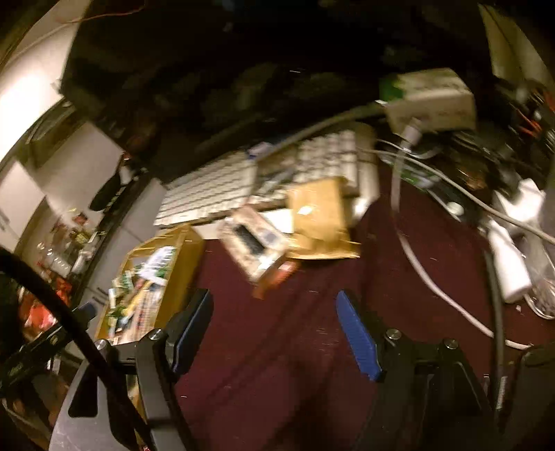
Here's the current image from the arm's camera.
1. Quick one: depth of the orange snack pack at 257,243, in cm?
21.8 centimeters.
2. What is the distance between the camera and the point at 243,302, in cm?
20.7 centimeters.
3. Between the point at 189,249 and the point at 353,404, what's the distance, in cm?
26.3 centimeters.
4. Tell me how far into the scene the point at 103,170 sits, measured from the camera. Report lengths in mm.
1149 millimeters.
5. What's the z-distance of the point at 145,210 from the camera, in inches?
40.6 inches.
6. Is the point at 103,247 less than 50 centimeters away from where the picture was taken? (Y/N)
N.
